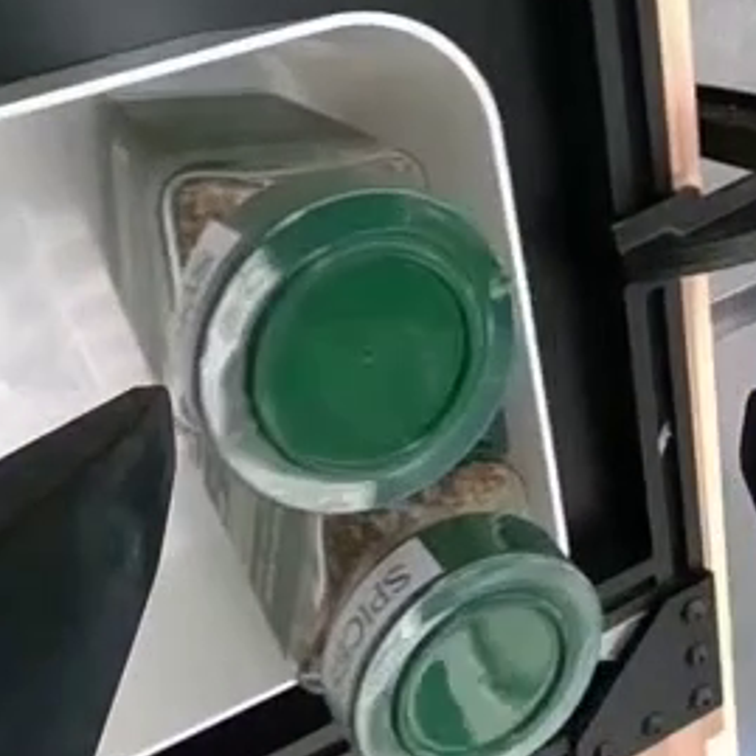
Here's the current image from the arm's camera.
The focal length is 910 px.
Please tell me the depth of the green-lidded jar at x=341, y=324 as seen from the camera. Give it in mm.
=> 114 mm
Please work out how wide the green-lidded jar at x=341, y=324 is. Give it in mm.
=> 45 mm
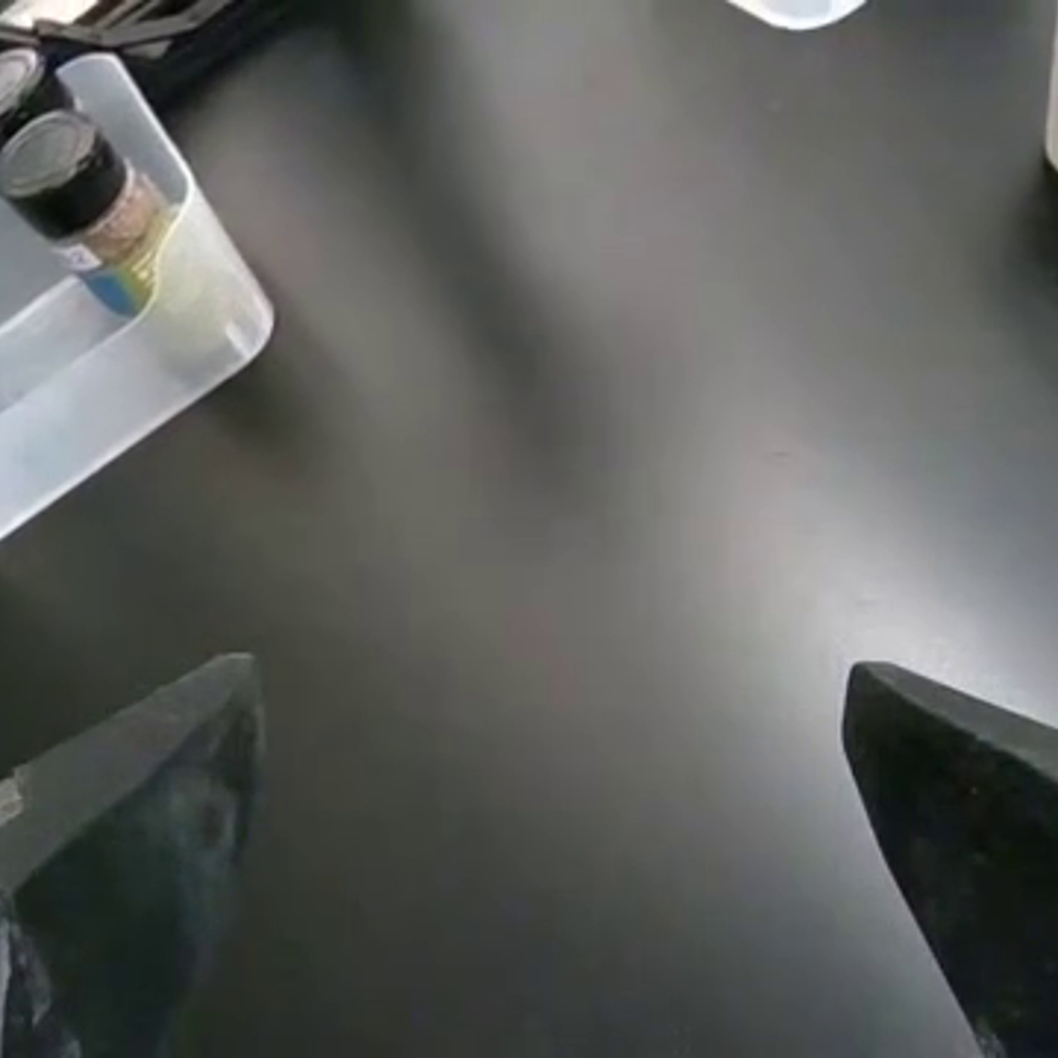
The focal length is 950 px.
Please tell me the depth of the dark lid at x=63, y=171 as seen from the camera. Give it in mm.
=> 347 mm
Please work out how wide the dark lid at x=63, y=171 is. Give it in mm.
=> 45 mm
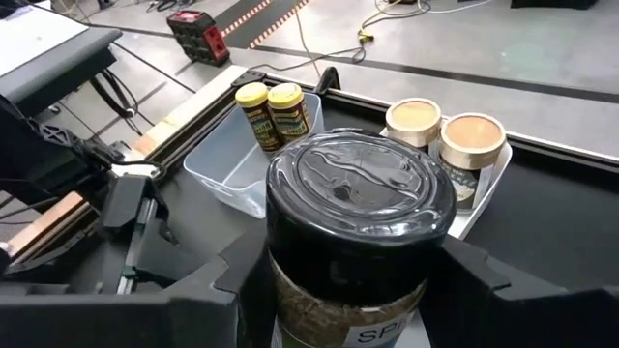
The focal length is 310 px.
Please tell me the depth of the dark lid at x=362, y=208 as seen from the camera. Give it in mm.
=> 73 mm
